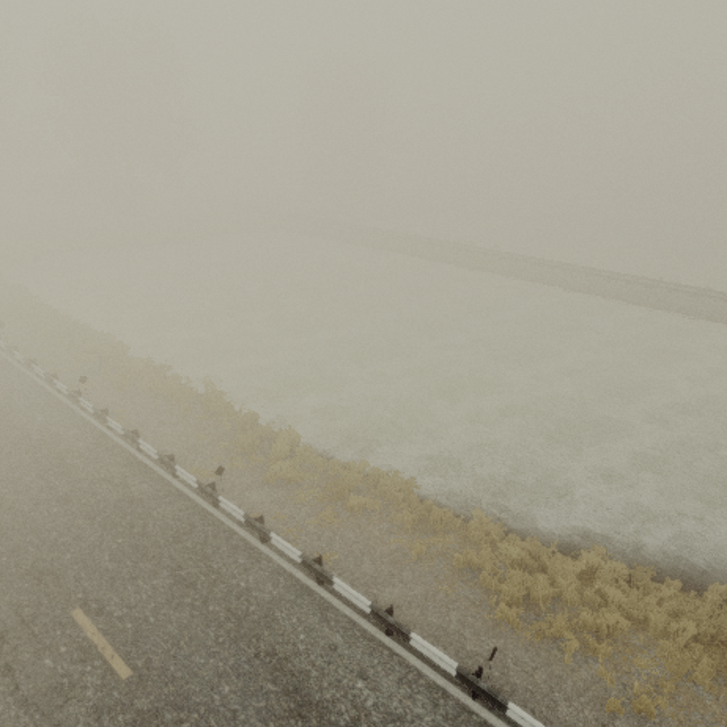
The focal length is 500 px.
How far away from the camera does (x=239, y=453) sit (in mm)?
16161

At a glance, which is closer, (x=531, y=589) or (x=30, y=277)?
(x=531, y=589)

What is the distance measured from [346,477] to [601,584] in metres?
7.14

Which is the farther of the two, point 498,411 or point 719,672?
point 498,411

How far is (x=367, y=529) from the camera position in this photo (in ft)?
42.4

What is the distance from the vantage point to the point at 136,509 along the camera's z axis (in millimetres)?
13473

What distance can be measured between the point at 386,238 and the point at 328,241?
6.09 meters

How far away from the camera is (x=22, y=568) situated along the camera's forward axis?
38.1 feet

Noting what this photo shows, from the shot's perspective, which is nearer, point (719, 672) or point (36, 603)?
point (719, 672)

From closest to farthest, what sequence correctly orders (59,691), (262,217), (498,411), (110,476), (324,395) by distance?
(59,691)
(110,476)
(498,411)
(324,395)
(262,217)

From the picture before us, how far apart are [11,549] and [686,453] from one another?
65.9 ft

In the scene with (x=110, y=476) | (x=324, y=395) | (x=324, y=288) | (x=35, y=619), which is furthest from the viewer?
(x=324, y=288)

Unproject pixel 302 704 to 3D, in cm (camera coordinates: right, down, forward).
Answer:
(-104, 597, 859)

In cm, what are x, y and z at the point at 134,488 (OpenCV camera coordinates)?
(-625, 349, 1428)
